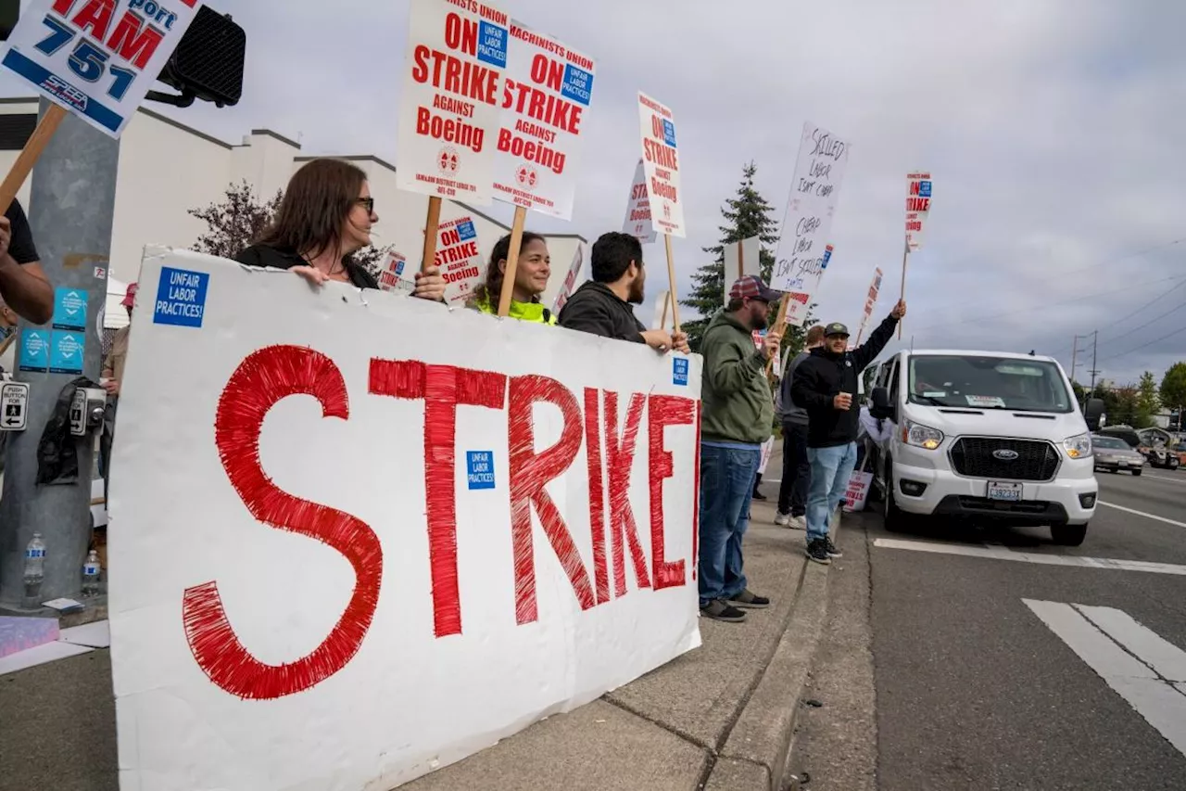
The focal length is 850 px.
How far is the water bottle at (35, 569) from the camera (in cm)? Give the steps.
Edges: (36, 532), (31, 606)
Physical size ≈ 36.3 cm
Size in the image = √((36 − 31)² + (606 − 532)²) = 74 px
Distance from the camera = focal length × physical size / size in the image = 850 × 36.3 / 74 = 417.0 cm
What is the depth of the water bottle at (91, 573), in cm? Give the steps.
Edges: (92, 549), (90, 597)
Physical size ≈ 25.4 cm
Size in the image = √((92 − 90)² + (597 − 549)²) = 48 px
Distance from the camera = focal length × physical size / size in the image = 850 × 25.4 / 48 = 449.8 cm
